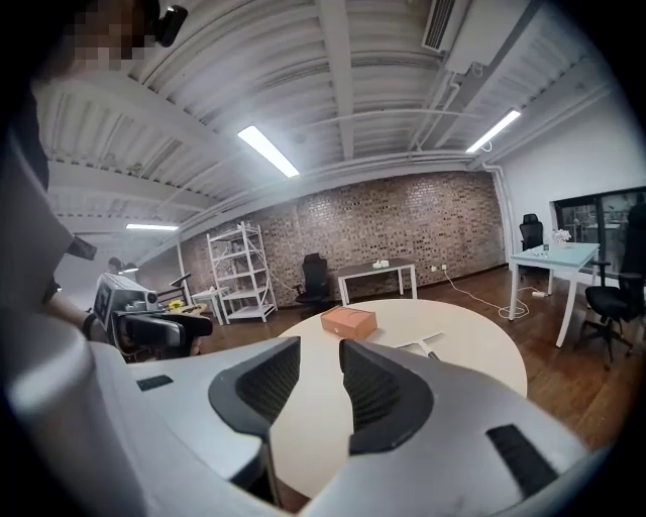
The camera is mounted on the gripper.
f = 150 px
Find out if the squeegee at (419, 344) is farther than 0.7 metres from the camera No
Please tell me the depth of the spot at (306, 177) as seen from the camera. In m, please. 2.57 metres
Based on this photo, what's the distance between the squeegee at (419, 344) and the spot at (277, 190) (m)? 3.15 metres
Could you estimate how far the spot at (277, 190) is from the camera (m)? 2.81 metres
